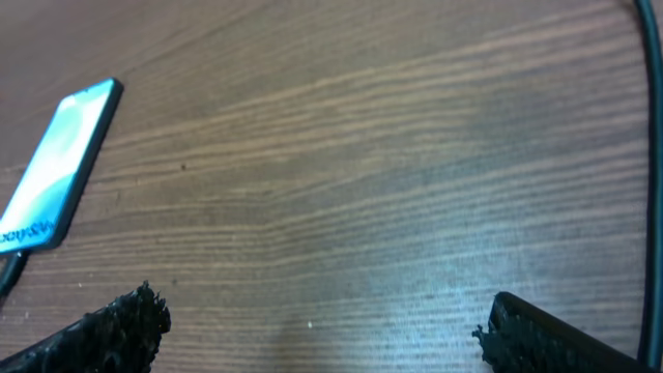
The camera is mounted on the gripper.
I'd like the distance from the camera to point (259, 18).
about 27.3 centimeters

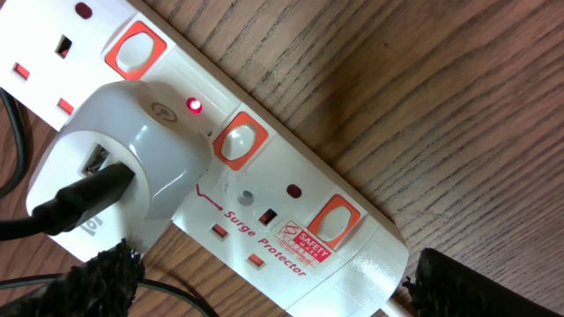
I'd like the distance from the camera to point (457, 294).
about 7.4 centimeters

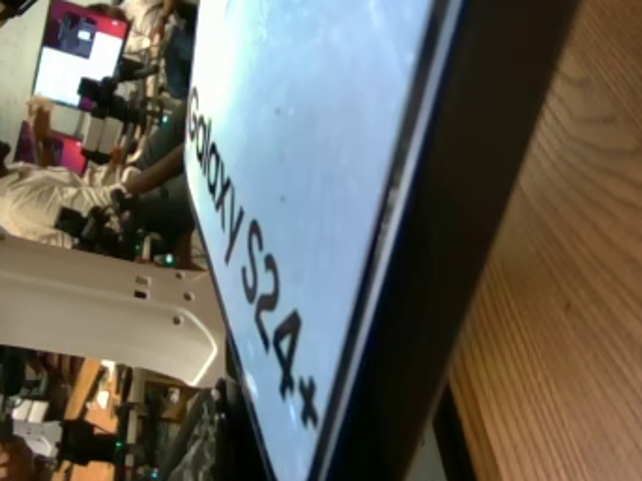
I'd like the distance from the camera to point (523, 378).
about 40.7 centimeters

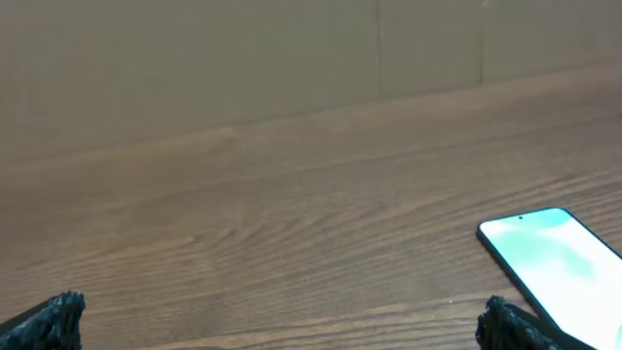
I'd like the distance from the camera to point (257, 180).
about 46.8 centimeters

